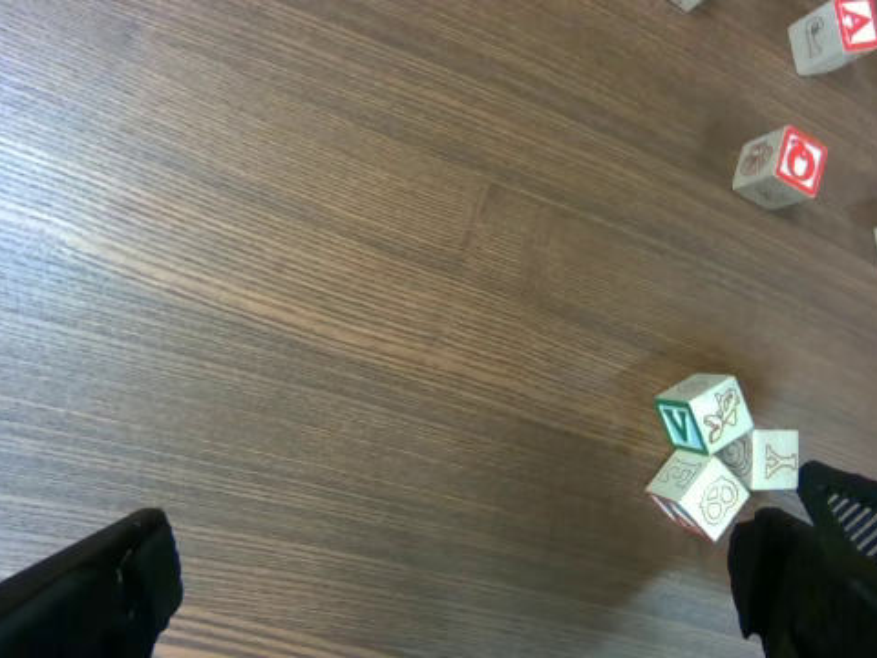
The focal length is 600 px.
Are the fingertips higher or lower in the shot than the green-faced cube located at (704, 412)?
Lower.
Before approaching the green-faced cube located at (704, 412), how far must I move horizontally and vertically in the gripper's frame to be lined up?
Right: 116 mm / down: 88 mm.
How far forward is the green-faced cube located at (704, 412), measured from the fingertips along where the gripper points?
167 mm.
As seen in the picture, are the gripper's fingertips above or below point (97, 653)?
Above.
